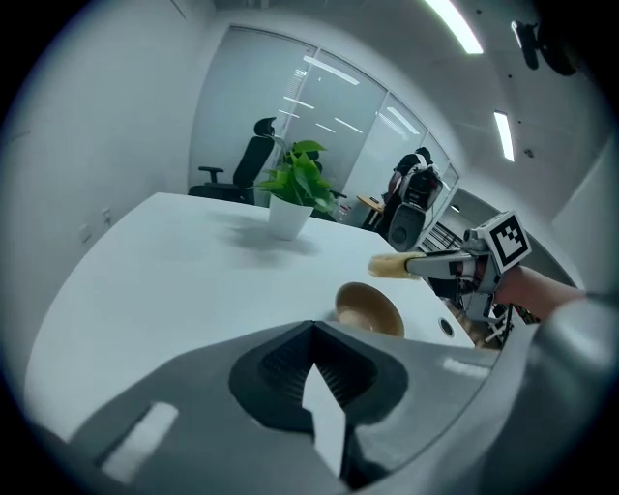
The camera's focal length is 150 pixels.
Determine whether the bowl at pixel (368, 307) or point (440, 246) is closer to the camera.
The bowl at pixel (368, 307)

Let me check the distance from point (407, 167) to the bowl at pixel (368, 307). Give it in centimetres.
About 133.7 cm

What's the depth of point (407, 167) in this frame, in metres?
About 1.018 m

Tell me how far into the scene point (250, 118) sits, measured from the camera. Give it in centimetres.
About 123.4 cm

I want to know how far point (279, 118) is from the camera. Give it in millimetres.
About 1315 mm

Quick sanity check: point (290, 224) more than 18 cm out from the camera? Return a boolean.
True

